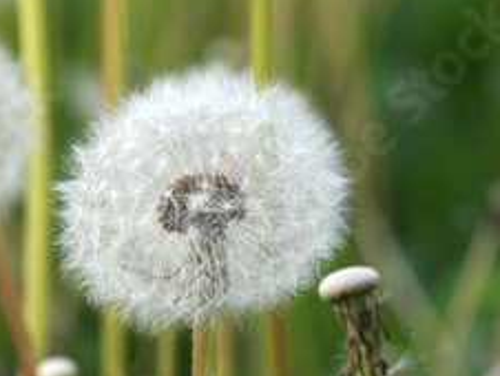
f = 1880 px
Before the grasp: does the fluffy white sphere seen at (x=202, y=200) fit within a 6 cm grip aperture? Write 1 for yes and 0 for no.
1
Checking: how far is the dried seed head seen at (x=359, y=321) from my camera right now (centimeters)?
Approximately 26.2 cm.
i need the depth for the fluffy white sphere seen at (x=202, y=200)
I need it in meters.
Approximately 0.265 m.
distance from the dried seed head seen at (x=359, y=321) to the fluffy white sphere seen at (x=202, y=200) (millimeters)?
Approximately 28 mm.
